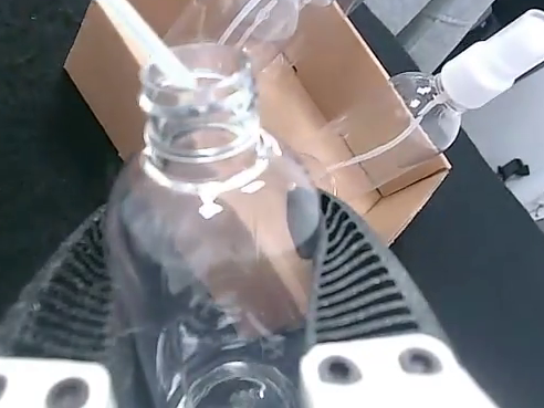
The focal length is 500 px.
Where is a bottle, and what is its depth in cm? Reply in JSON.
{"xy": [415, 119], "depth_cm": 22.8}
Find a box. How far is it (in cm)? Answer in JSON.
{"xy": [338, 70], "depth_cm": 31.0}
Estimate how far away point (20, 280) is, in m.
0.189
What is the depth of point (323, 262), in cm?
10.5
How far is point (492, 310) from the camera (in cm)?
33.3
